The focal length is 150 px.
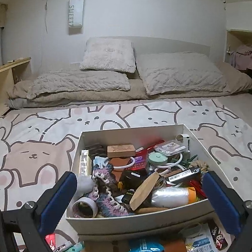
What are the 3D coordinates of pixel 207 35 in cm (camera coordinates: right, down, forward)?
(79.2, -92.3, 115.2)

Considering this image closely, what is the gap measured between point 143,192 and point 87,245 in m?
0.17

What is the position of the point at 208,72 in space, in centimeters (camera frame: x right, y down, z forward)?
(61.4, -41.5, 97.2)

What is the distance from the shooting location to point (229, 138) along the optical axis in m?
0.53

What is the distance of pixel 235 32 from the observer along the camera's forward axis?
104.7cm

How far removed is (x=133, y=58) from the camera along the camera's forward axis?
3.371ft

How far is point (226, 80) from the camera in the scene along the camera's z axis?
3.208ft

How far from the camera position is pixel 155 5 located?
97.8 cm

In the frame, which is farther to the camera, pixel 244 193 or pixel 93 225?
pixel 244 193

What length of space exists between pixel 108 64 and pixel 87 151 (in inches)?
30.26

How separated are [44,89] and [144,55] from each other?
788 mm

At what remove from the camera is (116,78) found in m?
0.94

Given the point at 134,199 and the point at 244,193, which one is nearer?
the point at 134,199

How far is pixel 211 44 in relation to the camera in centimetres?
120.7

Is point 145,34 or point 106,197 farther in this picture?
point 145,34

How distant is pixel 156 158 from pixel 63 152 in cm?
33.6

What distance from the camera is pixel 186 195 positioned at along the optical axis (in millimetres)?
249
